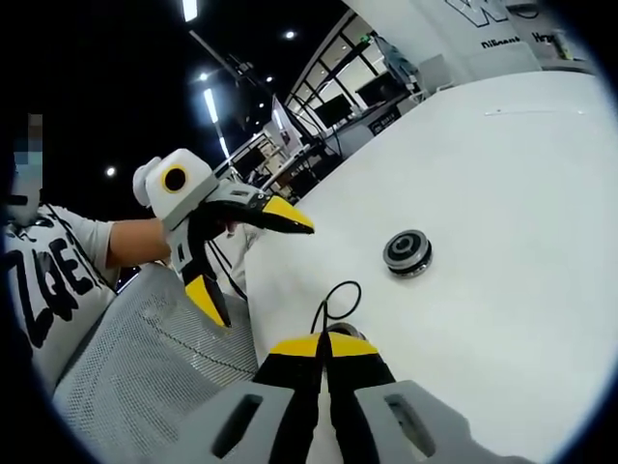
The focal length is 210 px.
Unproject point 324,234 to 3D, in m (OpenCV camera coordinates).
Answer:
(0.011, -0.005, 0.331)

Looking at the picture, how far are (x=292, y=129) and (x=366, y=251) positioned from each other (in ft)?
2.197

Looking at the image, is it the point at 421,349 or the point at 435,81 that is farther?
the point at 435,81

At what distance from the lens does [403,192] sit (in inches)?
10.45

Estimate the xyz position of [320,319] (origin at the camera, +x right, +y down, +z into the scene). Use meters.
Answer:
(0.002, 0.081, 0.190)

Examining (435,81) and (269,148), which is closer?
(435,81)

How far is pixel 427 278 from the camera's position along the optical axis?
144mm

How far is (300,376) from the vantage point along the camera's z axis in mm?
63

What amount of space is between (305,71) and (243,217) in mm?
4609

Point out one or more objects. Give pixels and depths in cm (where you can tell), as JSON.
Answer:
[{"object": "wheel", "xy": [407, 251], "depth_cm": 15.4}, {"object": "ring", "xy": [338, 295]}]

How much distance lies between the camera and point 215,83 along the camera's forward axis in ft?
7.053

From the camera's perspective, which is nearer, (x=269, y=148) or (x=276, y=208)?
(x=276, y=208)

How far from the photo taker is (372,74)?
2511 millimetres

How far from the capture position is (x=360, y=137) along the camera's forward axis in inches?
78.78

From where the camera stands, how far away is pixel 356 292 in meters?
0.187

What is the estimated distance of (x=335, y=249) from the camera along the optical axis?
27.1cm

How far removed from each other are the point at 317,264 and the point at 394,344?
0.168 metres

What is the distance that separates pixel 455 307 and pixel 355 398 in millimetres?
101
